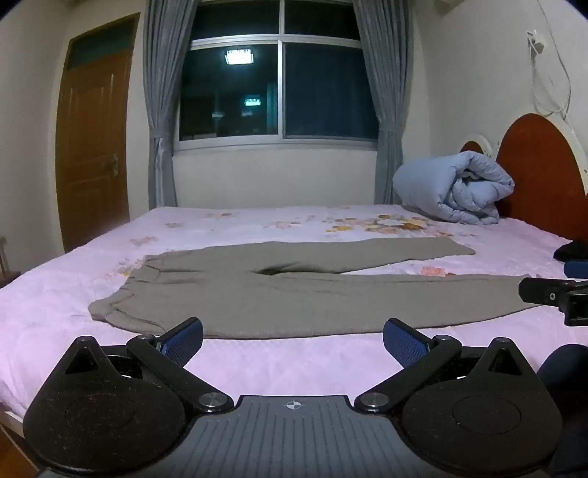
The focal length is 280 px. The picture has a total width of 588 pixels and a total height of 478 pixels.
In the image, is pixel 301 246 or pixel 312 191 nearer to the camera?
pixel 301 246

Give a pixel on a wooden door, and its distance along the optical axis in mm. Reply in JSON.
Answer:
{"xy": [92, 147], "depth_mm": 1682}

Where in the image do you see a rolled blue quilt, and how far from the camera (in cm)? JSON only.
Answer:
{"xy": [456, 188], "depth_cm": 103.8}

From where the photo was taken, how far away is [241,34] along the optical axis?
1654 millimetres

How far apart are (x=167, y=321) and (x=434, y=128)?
2304 mm

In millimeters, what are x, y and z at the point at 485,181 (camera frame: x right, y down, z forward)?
(902, -343, 1031)

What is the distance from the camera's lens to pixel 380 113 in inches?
71.40

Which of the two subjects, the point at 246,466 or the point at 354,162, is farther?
the point at 354,162

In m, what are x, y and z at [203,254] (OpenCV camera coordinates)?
(-0.215, 0.001, 0.625)

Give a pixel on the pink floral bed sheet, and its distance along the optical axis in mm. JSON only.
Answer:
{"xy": [279, 368], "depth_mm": 280}

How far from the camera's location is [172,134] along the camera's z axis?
1.78 m

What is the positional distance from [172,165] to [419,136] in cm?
198.2

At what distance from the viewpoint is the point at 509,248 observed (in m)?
0.72

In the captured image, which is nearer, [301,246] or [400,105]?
[301,246]

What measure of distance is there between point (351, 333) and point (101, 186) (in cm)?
228.6

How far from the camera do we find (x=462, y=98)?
1.42 m

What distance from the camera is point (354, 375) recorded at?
265 mm

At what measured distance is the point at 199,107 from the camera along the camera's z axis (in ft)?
5.96

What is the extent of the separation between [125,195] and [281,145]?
128.7 centimetres

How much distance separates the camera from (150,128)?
63.63 inches

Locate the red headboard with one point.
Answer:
(540,166)
